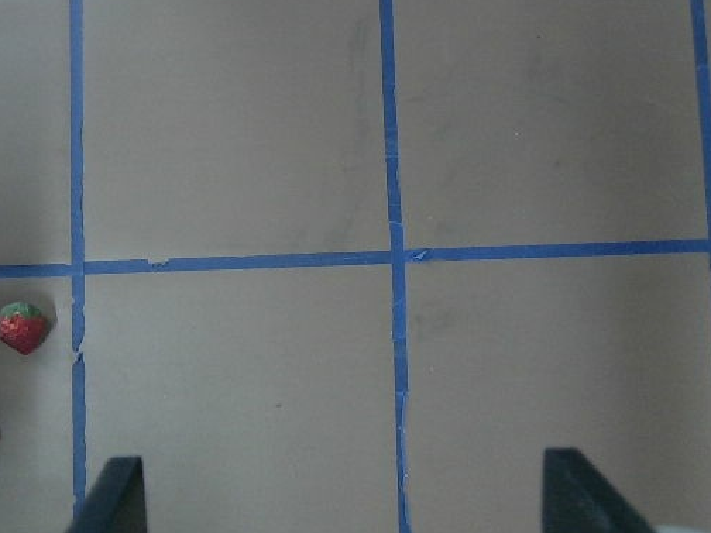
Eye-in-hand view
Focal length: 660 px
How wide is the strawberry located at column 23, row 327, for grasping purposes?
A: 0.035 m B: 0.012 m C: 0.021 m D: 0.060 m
A
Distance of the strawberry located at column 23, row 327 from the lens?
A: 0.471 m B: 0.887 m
A
